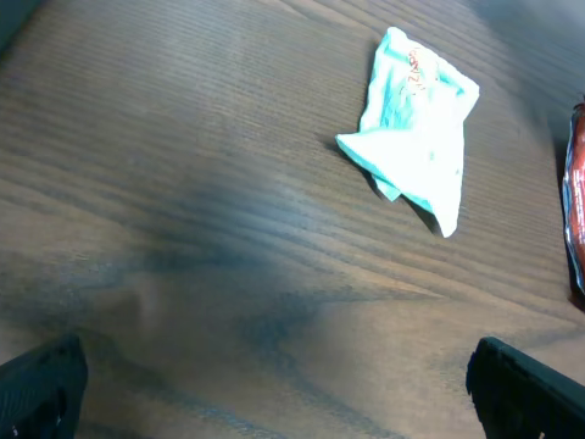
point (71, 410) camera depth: 8.8 centimeters
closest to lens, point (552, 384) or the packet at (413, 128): Point (552, 384)
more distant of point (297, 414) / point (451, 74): Point (451, 74)
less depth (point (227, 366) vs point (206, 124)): Point (227, 366)
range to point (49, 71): 19.1 centimeters
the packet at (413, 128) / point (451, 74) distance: 7.0 centimeters
